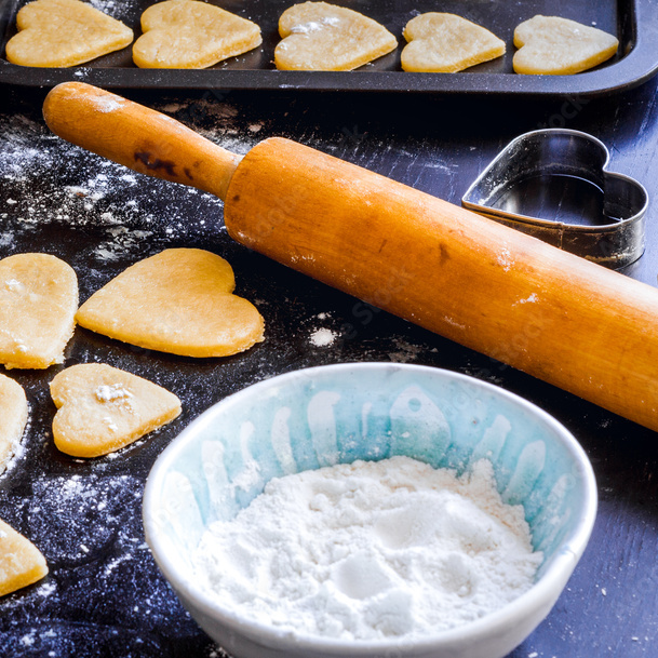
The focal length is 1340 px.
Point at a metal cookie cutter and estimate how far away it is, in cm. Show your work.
Location: (563, 196)
Edges: (489, 165), (643, 228)
Apparent size = sqrt((643 - 489)**2 + (228 - 165)**2) = 166 px
Physical size ~ 6.5 cm
Distance from the camera = focal length * physical size / apparent size = 1340 * 6.5 / 166 = 52.5 cm
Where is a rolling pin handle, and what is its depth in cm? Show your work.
Location: (137, 136)
Edges: (47, 99), (230, 177)
Apparent size = sqrt((230 - 47)**2 + (177 - 99)**2) = 199 px
Physical size ~ 7.9 cm
Distance from the camera = focal length * physical size / apparent size = 1340 * 7.9 / 199 = 53.2 cm
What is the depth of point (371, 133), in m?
0.598
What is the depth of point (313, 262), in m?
0.489
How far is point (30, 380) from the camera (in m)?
0.480
